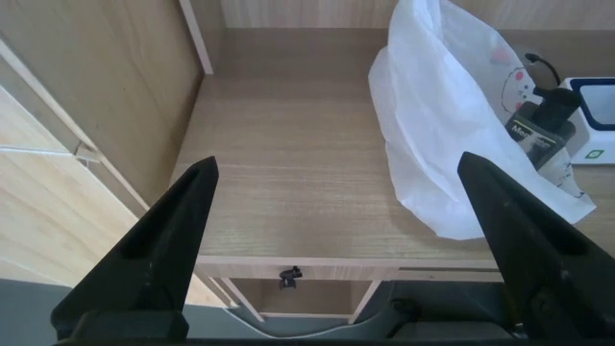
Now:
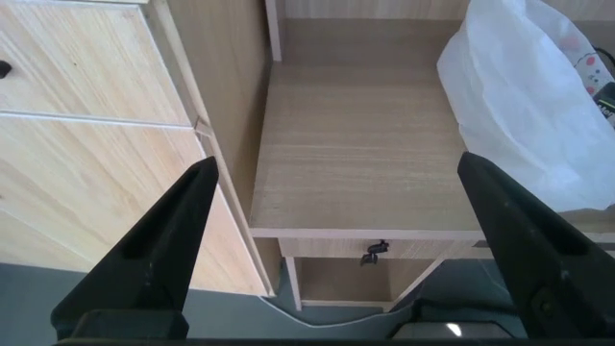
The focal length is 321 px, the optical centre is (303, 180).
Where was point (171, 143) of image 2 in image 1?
[59, 168]
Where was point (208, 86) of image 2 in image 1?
[89, 109]
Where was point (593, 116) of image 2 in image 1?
[498, 140]
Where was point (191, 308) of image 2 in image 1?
hidden
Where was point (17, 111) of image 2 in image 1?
out of view
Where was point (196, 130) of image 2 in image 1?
[77, 156]
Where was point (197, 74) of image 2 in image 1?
[65, 100]
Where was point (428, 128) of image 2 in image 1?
[353, 145]
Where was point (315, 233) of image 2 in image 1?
[218, 259]
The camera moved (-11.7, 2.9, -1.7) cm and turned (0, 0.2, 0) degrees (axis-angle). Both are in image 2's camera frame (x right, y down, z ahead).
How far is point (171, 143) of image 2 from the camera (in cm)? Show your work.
Match in image 1: (59, 168)
Lens distortion: small
Corrected for the turn = (59, 168) rotated by (0, -0.2, 0) degrees = (57, 168)
Disparity in x = 57 - 171 = -114 px
Pixels from centre = 57 - 303 = -246 px
Depth = (focal length × move right - pixels from centre × move ahead) / disparity = (321 × (-11.7) - (-246) × (-1.7)) / (-114) = (-3755.7 - 418.2) / (-114) = -4173.9 / (-114) = 36.6 cm
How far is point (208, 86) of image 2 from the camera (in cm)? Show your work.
Match in image 1: (89, 109)
Lens distortion: small
Corrected for the turn = (89, 109) rotated by (0, -0.2, 0) degrees = (87, 109)
Disparity in x = 87 - 208 = -121 px
Pixels from centre = 87 - 303 = -216 px
Depth = (focal length × move right - pixels from centre × move ahead) / disparity = (321 × (-11.7) - (-216) × (-1.7)) / (-121) = (-3755.7 - 367.2) / (-121) = -4122.9 / (-121) = 34.1 cm
